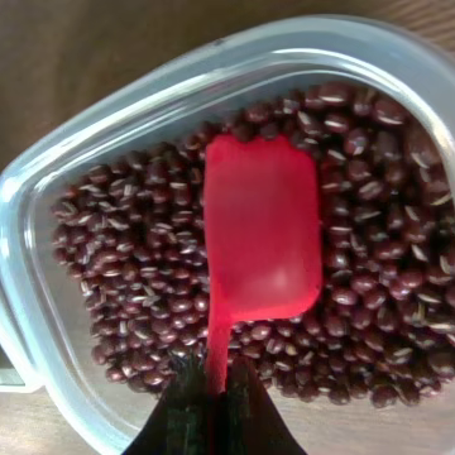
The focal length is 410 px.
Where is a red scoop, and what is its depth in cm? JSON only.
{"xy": [262, 225], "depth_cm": 10.5}
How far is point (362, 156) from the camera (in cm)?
10.3
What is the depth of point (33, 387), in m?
0.30
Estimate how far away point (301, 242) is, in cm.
10.6
